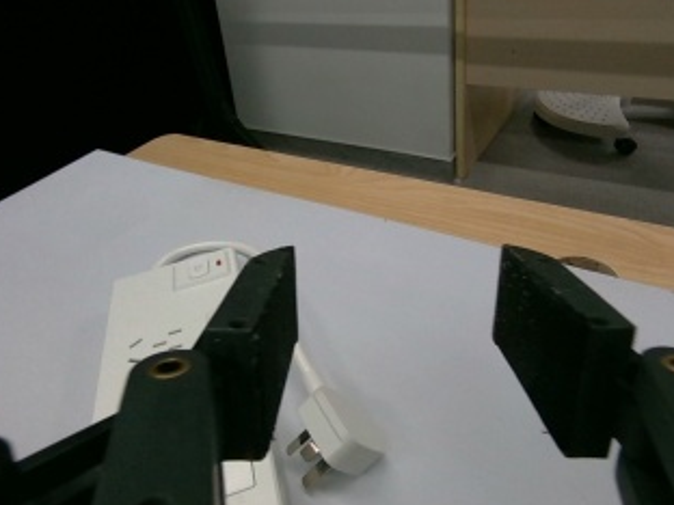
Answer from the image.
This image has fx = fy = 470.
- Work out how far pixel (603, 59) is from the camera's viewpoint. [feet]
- About 3.7 ft.
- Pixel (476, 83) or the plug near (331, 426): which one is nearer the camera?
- That's the plug near (331, 426).
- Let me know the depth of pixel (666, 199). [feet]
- I'd say 4.2 ft.
